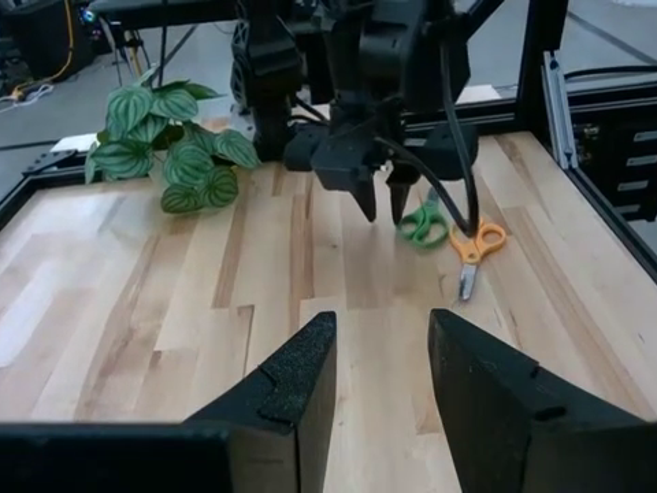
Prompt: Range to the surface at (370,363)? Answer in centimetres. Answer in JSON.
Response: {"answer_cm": 36}

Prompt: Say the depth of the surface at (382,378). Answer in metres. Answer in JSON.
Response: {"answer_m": 0.34}

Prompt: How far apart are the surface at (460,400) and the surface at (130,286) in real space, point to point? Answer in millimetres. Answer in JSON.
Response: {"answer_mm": 452}

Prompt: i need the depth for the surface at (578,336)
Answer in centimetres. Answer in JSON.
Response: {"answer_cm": 35}

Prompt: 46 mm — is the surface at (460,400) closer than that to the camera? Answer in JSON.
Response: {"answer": false}

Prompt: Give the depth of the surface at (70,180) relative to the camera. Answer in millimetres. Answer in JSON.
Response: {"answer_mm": 661}

